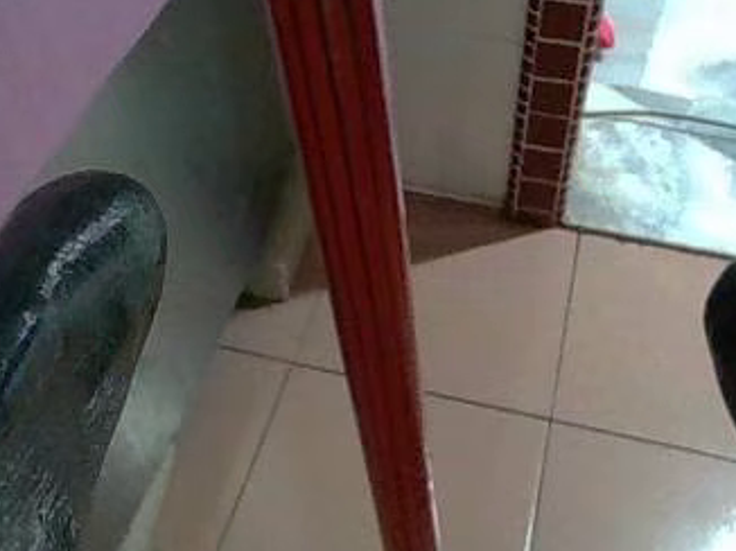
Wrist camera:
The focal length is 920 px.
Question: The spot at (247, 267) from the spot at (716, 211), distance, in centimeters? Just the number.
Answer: 59.9

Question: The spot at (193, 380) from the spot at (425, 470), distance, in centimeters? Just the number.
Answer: 62.4

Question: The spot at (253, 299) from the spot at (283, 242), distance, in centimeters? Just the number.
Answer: 7.7

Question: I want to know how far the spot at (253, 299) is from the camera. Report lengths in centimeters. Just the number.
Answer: 108.5

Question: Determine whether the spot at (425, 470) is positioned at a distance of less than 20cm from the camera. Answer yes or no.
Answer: No

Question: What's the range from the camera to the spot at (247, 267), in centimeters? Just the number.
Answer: 100.9

